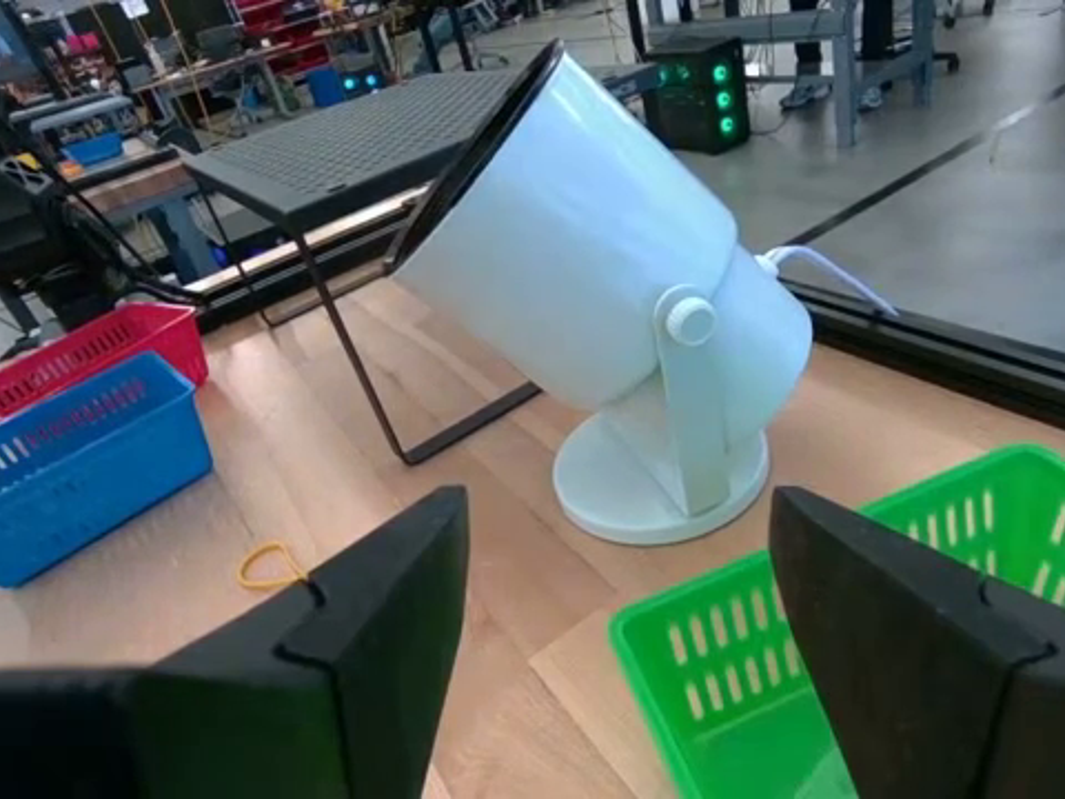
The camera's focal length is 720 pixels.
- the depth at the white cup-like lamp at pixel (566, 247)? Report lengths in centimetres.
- roughly 24 cm
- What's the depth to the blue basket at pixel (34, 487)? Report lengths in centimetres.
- roughly 38 cm
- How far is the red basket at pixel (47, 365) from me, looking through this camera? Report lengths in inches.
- roughly 22 in
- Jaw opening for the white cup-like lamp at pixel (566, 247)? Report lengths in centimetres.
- roughly 10 cm
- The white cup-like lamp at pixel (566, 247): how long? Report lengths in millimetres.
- roughly 196 mm
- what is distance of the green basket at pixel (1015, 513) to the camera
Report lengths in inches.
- roughly 9 in
